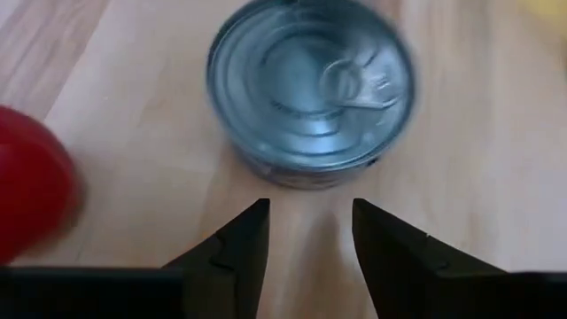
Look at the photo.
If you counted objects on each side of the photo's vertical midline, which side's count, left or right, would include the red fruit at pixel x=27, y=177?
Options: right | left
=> left
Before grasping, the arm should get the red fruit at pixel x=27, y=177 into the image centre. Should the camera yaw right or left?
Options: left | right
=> left
